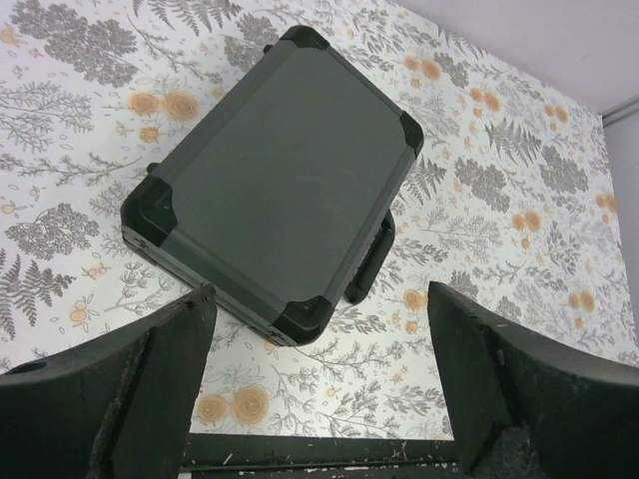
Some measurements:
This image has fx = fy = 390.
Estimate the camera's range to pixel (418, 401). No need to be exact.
about 51 centimeters

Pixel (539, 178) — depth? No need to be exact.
about 74 centimeters

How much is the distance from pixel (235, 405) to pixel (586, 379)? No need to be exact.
about 41 centimeters

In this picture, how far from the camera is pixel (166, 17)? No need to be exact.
about 49 centimeters

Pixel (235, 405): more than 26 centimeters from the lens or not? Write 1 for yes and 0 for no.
1

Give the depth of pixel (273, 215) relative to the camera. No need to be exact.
about 38 centimeters

